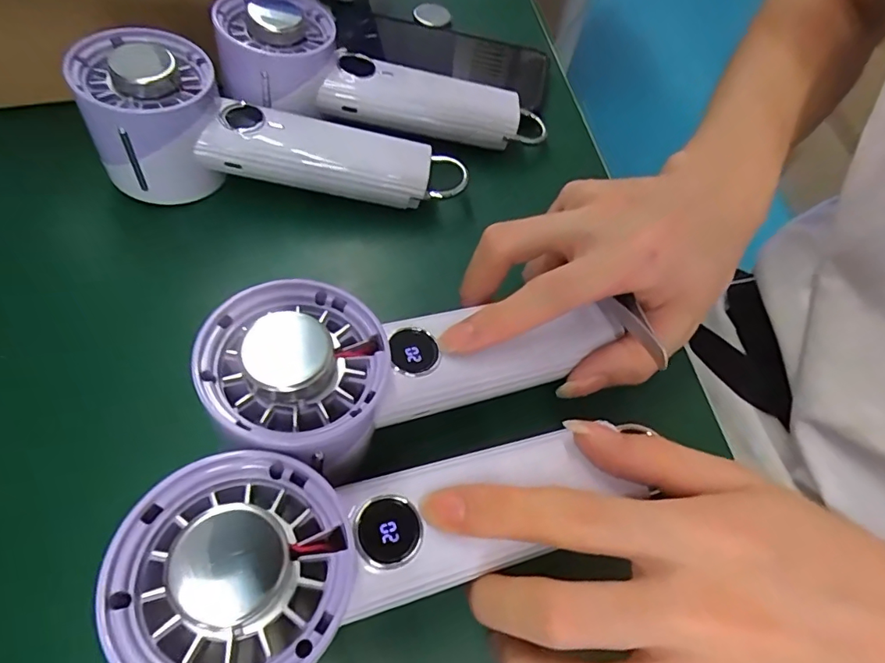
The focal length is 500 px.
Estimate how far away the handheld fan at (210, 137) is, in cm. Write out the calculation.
Opposite edges: (83, 38), (449, 198)
True size ≈ 21.7 cm
Size in the image = √((449 - 83)² + (198 - 38)²) = 399 px
Distance = focal length × true size / size in the image = 500 × 21.7 / 399 = 27.2 cm
